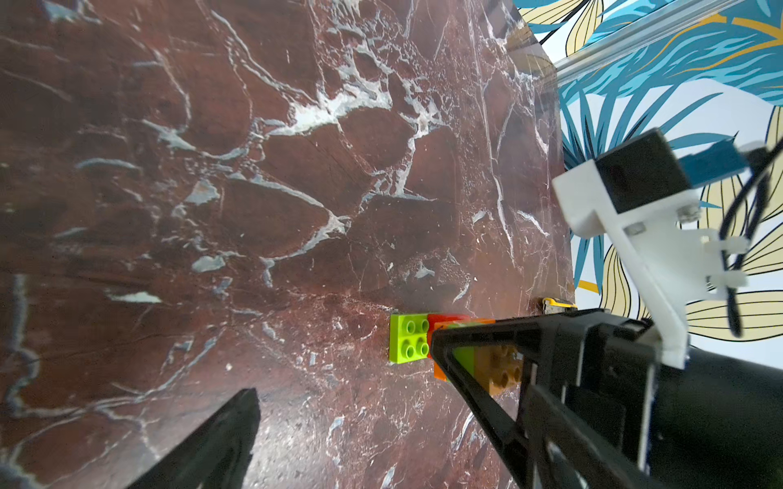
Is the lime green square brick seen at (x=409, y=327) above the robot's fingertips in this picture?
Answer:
yes
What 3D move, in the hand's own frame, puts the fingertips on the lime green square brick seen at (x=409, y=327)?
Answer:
1.4 cm right / 5.7 cm down / 9.5 cm forward
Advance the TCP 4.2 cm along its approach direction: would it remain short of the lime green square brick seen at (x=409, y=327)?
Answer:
yes
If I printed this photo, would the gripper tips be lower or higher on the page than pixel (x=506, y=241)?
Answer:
lower
